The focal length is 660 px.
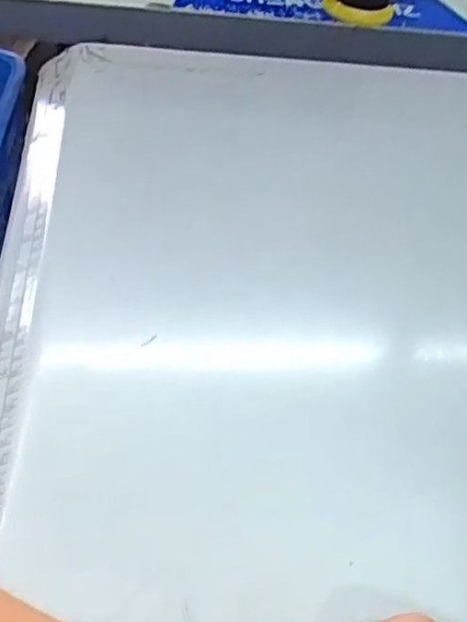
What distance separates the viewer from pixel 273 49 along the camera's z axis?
560 mm

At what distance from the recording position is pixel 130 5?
1.798ft

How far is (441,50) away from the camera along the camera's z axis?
60.5cm

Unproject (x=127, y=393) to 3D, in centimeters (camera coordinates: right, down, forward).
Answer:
(-22.4, 17.5, 136.8)

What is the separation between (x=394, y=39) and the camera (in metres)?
0.59

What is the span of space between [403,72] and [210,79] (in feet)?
0.60

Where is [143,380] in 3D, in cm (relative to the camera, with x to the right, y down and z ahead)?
(-19.0, 14.8, 137.0)

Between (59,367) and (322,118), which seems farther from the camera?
(59,367)

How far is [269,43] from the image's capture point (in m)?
0.56

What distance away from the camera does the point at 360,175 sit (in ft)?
2.64

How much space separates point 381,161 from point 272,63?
271 millimetres

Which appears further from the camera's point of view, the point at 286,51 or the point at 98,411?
the point at 98,411

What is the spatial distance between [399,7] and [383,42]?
0.04 metres

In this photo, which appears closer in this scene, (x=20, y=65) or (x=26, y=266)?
(x=26, y=266)

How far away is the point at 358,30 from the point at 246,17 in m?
0.10

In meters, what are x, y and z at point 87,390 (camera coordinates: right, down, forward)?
(-0.307, 0.167, 1.360)

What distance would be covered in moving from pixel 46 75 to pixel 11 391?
0.30 m

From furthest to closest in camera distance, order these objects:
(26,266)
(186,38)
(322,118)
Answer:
(322,118)
(186,38)
(26,266)

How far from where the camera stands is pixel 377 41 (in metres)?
0.59

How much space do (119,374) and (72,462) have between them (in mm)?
211

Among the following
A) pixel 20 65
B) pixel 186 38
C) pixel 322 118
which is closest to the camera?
pixel 186 38

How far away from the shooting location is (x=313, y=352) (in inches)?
55.95

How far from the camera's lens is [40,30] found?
22.54 inches
